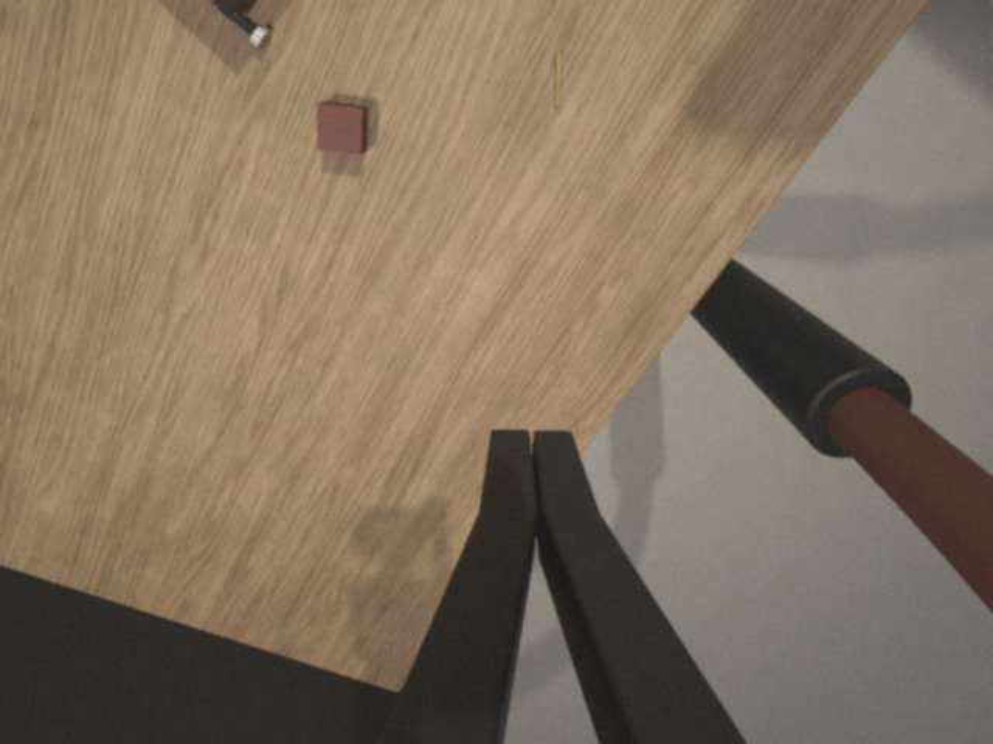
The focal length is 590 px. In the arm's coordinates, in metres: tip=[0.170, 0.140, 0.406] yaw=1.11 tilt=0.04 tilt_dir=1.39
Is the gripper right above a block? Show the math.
Block: pixel (342, 127)
Spot straight below the gripper: (488, 192)
Offset right in the picture ≈ -0.095 m
Offset up in the picture ≈ 0.042 m
Picture right, in the arm's axes = (cos(yaw), sin(yaw)) = (cos(1.11), sin(1.11)) = (0.445, 0.896)
Picture up, in the arm's axes = (-sin(yaw), cos(yaw)) = (-0.896, 0.445)
Move = offset right · picture right + offset up · picture up = -0.095 · (0.445, 0.896) + 0.042 · (-0.896, 0.445) = (-0.080, -0.066) m
Goal = tip + move = (0.170, 0.140) + (-0.080, -0.066) = (0.090, 0.074) m
Length of the move = √((-0.080)² + (-0.066)²) = 0.104 m
Lined up (within 0.02 m)? 0.104 ≥ 0.02, so no
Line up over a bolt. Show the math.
Bolt: pixel (255, 33)
Spot straight below the gripper: (488, 192)
Offset right in the picture ≈ -0.145 m
Offset up in the picture ≈ 0.093 m
Picture right, in the arm's axes = (cos(yaw), sin(yaw)) = (cos(1.11), sin(1.11)) = (0.445, 0.896)
Picture up, in the arm's axes = (-sin(yaw), cos(yaw)) = (-0.896, 0.445)
Move = offset right · picture right + offset up · picture up = -0.145 · (0.445, 0.896) + 0.093 · (-0.896, 0.445) = (-0.148, -0.089) m
Goal = tip + move = (0.170, 0.140) + (-0.148, -0.089) = (0.022, 0.051) m
Length of the move = √((-0.148)² + (-0.089)²) = 0.173 m
Lined up before the move (within 0.02 m)? 0.173 ≥ 0.02, so no
